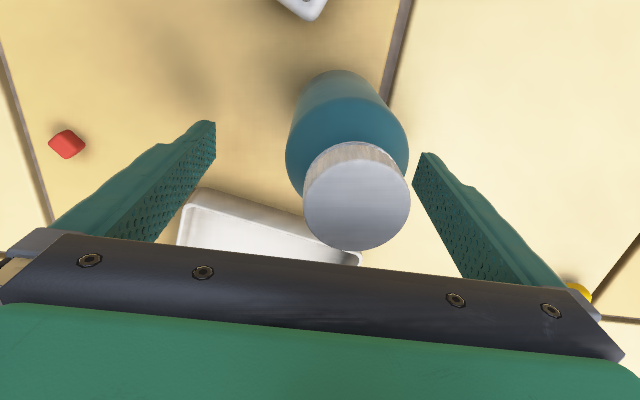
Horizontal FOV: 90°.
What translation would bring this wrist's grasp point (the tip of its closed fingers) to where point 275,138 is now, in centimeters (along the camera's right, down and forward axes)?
(-3.1, -1.6, 2.8)

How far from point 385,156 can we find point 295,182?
0.05 meters

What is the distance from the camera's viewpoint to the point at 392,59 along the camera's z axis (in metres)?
0.22

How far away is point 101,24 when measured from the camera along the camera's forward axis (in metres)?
0.20

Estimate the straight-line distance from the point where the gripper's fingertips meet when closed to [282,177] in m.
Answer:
0.05

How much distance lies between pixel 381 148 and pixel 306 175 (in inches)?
1.17

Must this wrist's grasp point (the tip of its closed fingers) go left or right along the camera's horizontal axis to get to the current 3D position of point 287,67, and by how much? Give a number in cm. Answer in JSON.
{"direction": "left", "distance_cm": 2.0}

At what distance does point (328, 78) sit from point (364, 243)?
0.11 m

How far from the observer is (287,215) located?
25.7 cm

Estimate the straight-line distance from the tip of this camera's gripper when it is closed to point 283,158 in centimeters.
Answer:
4.4

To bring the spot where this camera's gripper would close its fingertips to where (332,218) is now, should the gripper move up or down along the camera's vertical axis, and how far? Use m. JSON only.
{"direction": "down", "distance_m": 0.036}

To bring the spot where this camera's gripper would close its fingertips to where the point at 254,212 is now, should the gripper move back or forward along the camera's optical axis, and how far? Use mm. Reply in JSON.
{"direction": "forward", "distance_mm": 37}

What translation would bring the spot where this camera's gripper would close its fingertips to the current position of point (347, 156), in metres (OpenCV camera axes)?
(0.010, 0.015, -0.100)

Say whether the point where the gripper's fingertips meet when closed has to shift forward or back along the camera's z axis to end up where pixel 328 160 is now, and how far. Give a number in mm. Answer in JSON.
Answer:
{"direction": "back", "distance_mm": 97}

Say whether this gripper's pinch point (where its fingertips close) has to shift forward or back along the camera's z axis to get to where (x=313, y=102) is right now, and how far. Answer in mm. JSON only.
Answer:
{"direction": "back", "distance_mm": 60}

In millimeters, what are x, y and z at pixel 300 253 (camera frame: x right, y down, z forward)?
(-17, 47, 281)

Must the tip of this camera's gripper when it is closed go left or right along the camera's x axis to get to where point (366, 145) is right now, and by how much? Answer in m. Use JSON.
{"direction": "right", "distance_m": 0.018}

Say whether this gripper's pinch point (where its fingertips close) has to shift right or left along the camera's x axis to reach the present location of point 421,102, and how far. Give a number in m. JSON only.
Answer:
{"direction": "right", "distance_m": 0.071}

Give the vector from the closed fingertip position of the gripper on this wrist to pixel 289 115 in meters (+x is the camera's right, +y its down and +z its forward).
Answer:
(-0.020, -0.030, 0.019)

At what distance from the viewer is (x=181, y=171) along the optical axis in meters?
0.15
